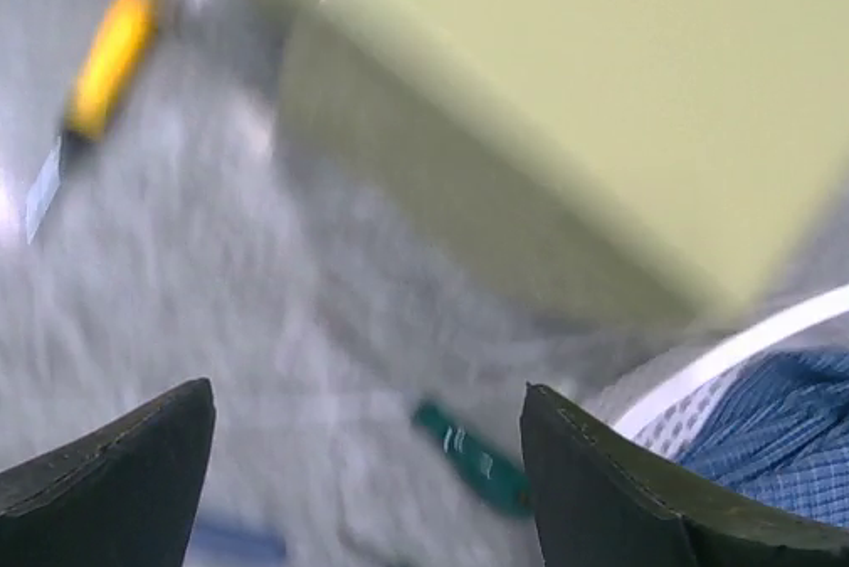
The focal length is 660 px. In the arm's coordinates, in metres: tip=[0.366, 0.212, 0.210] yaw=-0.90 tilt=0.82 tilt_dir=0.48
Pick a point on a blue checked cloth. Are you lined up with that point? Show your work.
Blue checked cloth: pixel (819, 453)
Going straight down, the gripper lands at: (305, 320)
Offset right in the picture ≈ 0.268 m
Offset up in the picture ≈ -0.071 m
Picture right, in the arm's axes = (cos(yaw), sin(yaw)) = (cos(-0.90), sin(-0.90)) = (0.622, -0.783)
Picture up, in the arm's axes = (-sin(yaw), cos(yaw)) = (0.783, 0.622)
Move = offset right × picture right + offset up × picture up = 0.268 × (0.622, -0.783) + (-0.071) × (0.783, 0.622) = (0.111, -0.254) m
New position = tip + move = (0.366, 0.212) + (0.111, -0.254) = (0.477, -0.042) m
Length of the move = √(0.111² + (-0.254)²) = 0.277 m
Lined up (within 0.02 m)? 0.277 ≥ 0.02, so no
